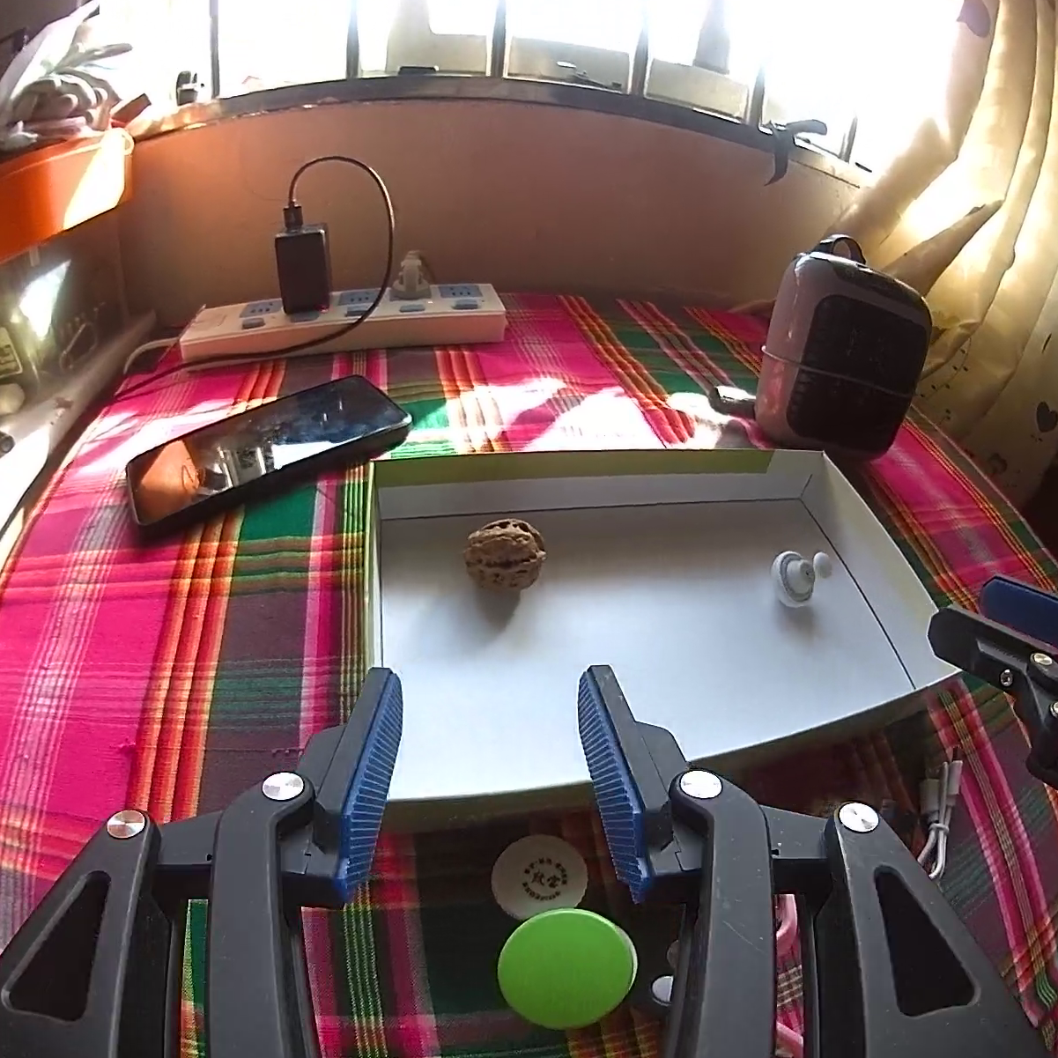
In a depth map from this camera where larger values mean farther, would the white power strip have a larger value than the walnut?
yes

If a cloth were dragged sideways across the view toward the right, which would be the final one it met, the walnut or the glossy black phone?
the walnut

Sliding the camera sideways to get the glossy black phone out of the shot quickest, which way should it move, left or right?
right

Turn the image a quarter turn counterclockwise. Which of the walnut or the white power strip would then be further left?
the white power strip

